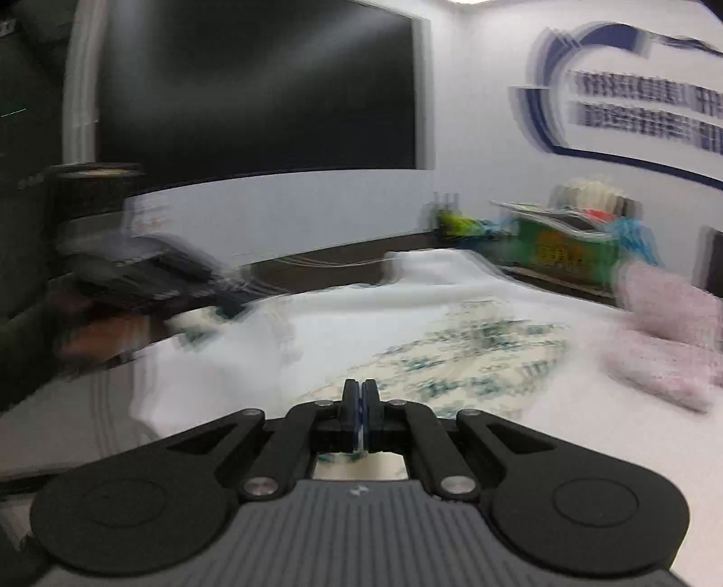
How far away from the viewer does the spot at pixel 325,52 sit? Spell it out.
one hundred seventy-eight centimetres
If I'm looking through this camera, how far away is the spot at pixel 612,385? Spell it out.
thirty-one centimetres
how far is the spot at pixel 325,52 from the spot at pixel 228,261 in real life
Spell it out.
one hundred fifty-six centimetres
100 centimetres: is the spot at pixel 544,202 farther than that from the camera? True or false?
true
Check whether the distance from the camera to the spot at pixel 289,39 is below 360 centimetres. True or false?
true
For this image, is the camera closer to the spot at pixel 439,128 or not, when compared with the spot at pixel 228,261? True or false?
false
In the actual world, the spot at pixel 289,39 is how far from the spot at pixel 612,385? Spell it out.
two hundred thirty-six centimetres
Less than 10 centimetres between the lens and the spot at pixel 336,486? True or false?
true
